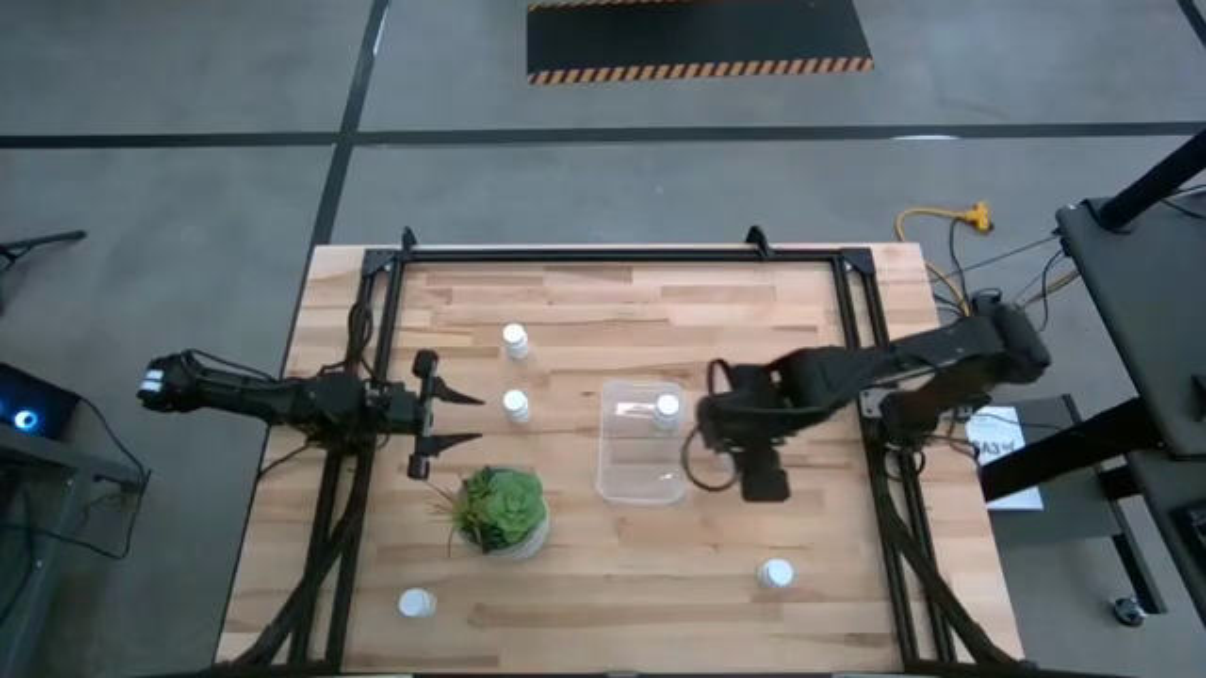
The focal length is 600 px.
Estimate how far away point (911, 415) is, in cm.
87.7
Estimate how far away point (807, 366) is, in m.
0.64
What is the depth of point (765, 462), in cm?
78.0
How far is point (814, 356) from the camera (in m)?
0.64
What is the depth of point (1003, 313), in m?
0.69
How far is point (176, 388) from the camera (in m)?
0.83
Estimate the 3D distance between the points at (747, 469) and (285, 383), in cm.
65.5
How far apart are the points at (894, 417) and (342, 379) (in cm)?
79.0
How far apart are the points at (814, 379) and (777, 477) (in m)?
0.19
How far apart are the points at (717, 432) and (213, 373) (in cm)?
70.3
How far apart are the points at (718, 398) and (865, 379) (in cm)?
15.4
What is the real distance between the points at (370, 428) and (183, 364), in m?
0.27
